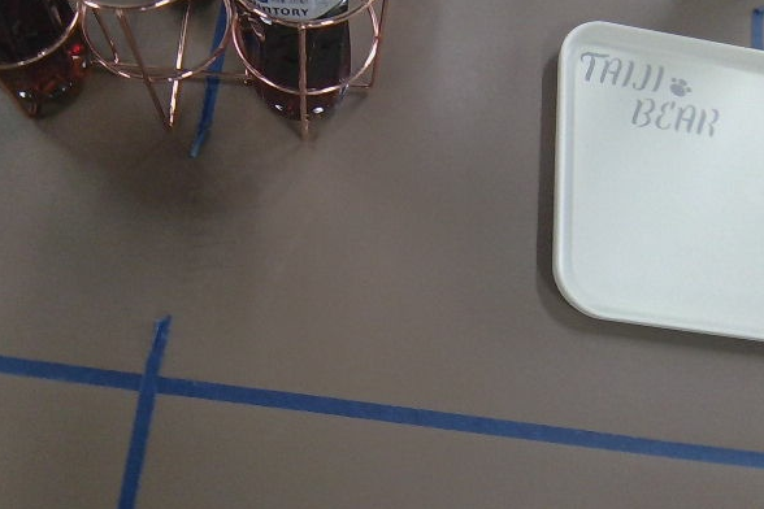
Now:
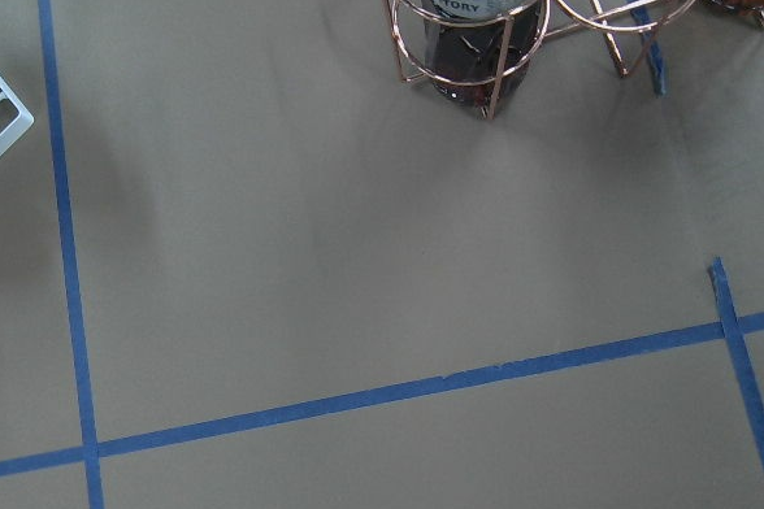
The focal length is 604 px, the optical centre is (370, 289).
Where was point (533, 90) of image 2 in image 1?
[87, 109]
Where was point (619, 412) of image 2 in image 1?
[7, 429]
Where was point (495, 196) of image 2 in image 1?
[2, 189]
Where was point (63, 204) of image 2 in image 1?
out of view
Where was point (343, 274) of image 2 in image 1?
out of view
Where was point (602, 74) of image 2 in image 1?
[153, 121]
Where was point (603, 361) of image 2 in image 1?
[18, 376]
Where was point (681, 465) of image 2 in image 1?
[38, 499]
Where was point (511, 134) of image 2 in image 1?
[46, 139]
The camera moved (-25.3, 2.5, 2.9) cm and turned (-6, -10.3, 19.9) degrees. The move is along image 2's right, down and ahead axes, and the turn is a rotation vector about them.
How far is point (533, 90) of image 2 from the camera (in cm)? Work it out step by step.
Same point in image 1: (87, 109)
Lens distortion: small
Corrected for the turn = (87, 109) rotated by (6, 10.3, -19.9) degrees = (151, 141)
Disparity in x = 151 - 533 = -382 px
Pixels from centre = 151 - 370 = -219 px
Depth = (focal length * move right - pixels from centre * move ahead) / disparity = (604 * (-25.3) - (-219) * 2.9) / (-382) = (-15281.2 - (-635.1)) / (-382) = -14646.1 / (-382) = 38.3 cm
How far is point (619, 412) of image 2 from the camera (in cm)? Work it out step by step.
Same point in image 1: (7, 429)
Lens distortion: small
Corrected for the turn = (7, 429) rotated by (6, 10.3, -19.9) degrees = (197, 442)
Disparity in x = 197 - 619 = -422 px
Pixels from centre = 197 - 370 = -173 px
Depth = (focal length * move right - pixels from centre * move ahead) / disparity = (604 * (-25.3) - (-173) * 2.9) / (-422) = (-15281.2 - (-501.7)) / (-422) = -14779.5 / (-422) = 35.0 cm
